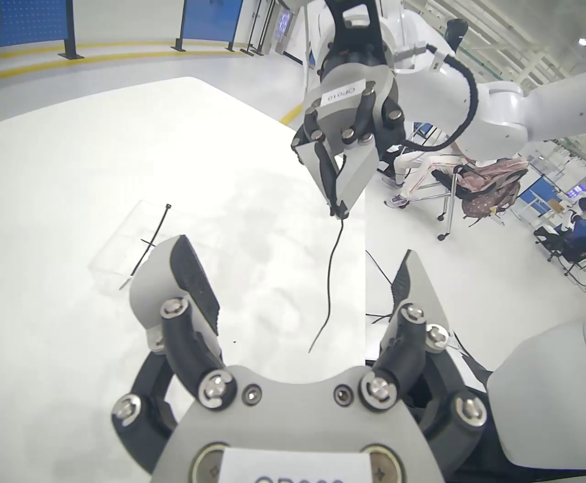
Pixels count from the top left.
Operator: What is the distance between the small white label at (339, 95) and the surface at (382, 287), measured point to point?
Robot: I get 1.335 m.
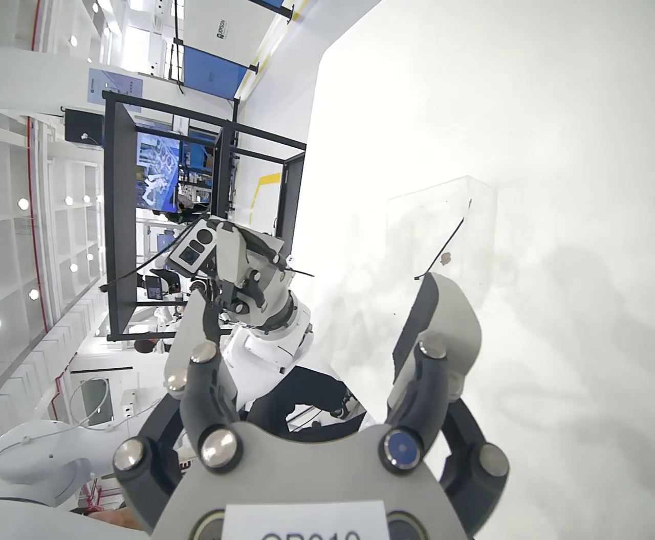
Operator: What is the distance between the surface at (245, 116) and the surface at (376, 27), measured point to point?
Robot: I get 4.430 m.
